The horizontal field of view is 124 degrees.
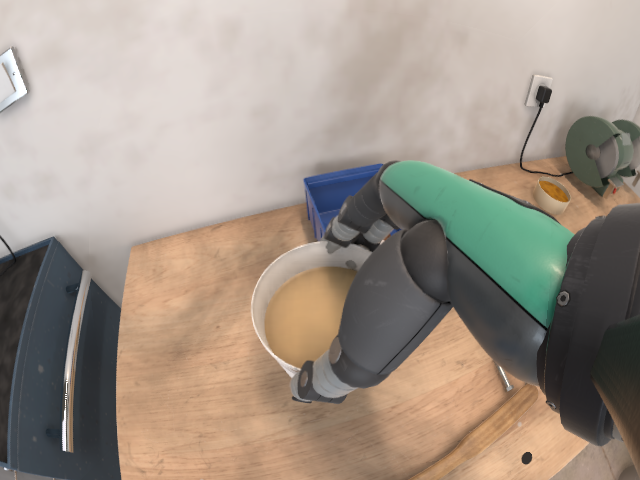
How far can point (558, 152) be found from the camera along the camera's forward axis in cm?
69.8

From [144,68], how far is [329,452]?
563mm

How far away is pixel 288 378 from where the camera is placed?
1.178 ft

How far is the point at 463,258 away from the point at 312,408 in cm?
33.1

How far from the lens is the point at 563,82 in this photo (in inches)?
19.69

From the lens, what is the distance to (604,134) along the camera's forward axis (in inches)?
17.83

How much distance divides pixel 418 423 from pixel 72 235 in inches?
27.53

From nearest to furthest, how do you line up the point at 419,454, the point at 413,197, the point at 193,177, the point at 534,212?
1. the point at 534,212
2. the point at 413,197
3. the point at 419,454
4. the point at 193,177

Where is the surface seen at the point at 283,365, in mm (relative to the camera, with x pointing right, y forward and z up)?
(-25, 190, -87)

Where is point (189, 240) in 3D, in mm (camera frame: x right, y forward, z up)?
(-253, 533, -1)

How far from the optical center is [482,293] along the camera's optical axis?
70 mm

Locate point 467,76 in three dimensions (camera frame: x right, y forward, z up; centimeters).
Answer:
(28.4, 45.8, 31.5)

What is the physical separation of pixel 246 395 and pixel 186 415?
0.302 feet

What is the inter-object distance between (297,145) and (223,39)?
0.724 feet

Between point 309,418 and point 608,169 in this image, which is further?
point 608,169

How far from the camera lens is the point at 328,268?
0.853 feet

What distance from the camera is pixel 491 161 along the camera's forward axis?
2.129 feet

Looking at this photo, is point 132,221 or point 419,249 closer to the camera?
point 419,249

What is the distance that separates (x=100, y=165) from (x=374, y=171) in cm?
48.5

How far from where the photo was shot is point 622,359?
0.058 ft

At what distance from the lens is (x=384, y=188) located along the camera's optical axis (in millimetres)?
140

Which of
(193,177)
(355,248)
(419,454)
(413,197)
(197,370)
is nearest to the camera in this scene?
(413,197)
